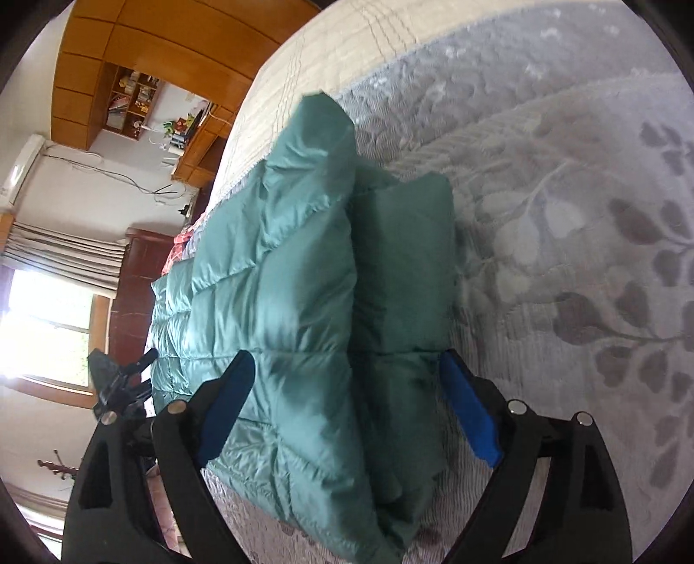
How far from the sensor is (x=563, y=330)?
9.4 centimetres

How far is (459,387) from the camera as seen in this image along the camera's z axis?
88mm

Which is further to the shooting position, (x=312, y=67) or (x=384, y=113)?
(x=312, y=67)

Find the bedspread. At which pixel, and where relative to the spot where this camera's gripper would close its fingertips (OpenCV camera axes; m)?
(564, 260), offset (0.105, -0.050, -0.031)

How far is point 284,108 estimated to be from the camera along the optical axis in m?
0.361

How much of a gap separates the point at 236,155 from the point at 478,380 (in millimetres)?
563

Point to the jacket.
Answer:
(303, 282)

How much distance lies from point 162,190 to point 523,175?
3.157 meters

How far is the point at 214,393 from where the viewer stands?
0.254 ft

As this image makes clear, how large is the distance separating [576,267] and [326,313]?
0.399 ft

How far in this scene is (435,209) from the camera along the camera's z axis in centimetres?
11.4

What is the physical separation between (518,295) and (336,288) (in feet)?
0.294

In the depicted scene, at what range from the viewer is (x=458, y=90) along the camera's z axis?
153mm

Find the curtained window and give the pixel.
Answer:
[47, 316]

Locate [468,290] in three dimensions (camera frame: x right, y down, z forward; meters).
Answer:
(0.065, 0.002, 0.133)

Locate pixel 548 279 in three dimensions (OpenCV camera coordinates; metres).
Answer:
(0.099, -0.004, 0.103)

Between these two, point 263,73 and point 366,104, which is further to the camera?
point 263,73

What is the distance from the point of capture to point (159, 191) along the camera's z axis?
222.5 cm

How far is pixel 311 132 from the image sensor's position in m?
0.131

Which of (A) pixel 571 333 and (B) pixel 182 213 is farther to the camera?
(B) pixel 182 213
